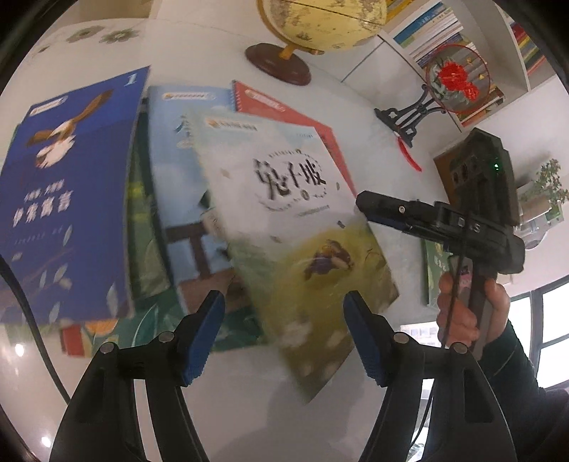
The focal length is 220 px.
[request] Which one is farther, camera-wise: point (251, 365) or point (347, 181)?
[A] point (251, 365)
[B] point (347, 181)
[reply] [B]
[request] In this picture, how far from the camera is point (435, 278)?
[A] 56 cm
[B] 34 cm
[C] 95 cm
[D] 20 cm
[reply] [B]
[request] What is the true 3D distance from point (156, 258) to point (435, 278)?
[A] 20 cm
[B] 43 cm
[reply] [B]
